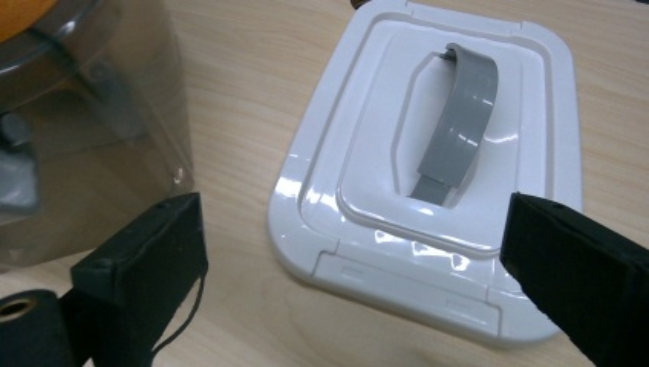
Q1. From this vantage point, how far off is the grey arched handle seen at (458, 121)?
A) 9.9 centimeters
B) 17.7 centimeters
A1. B

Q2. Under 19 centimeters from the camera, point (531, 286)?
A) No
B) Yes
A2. B

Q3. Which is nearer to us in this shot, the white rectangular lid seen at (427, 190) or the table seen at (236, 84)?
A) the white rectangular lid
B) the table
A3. A

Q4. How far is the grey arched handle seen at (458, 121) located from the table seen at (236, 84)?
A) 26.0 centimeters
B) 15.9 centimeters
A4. B

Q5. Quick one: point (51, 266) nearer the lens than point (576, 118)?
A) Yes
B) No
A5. A

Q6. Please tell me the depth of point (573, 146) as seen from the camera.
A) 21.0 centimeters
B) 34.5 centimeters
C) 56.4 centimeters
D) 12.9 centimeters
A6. A

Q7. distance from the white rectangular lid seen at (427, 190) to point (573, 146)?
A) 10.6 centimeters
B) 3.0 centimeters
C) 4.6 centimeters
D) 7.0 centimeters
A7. A

